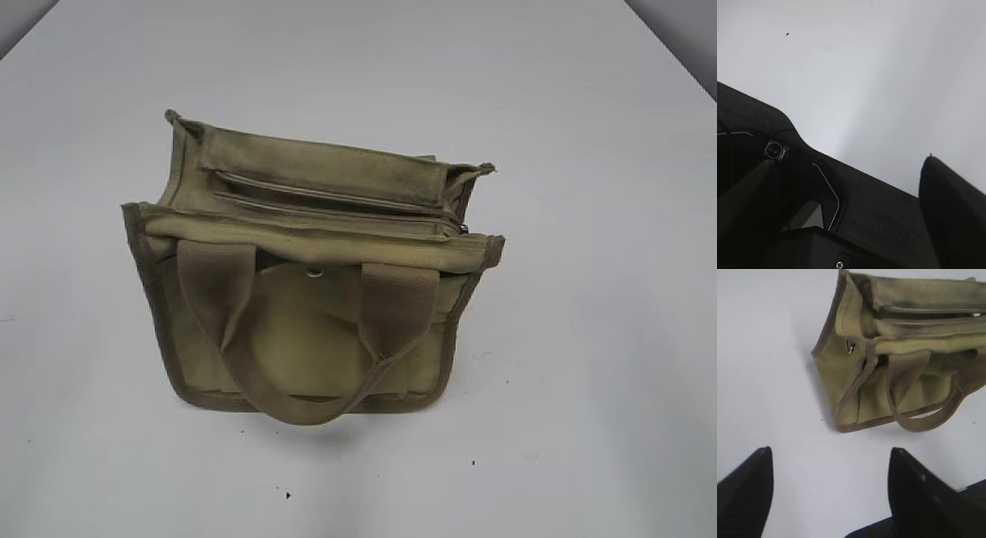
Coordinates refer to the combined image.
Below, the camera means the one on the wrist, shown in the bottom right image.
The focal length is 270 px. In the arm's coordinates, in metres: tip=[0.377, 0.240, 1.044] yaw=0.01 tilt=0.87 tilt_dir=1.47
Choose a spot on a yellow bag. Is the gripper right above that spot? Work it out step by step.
Yellow bag: at (897, 375)
Where the gripper would land: (803, 518)
Gap right in the picture ~ 0.076 m
Gap up in the picture ~ 0.112 m
Picture right, in the arm's axes = (cos(yaw), sin(yaw)) = (cos(0.01), sin(0.01)) = (1.000, 0.010)
Picture up, in the arm's axes = (-sin(yaw), cos(yaw)) = (-0.010, 1.000)
Move = gap right * picture right + gap up * picture up = 0.076 * (1.000, 0.010) + 0.112 * (-0.010, 1.000) = (0.075, 0.113) m
New position = tip + move = (0.377, 0.240) + (0.075, 0.113) = (0.452, 0.353) m
Distance to move = sqrt(0.075**2 + 0.113**2) = 0.136 m
Lined up (within 0.02 m)? 0.136 >= 0.02, so no
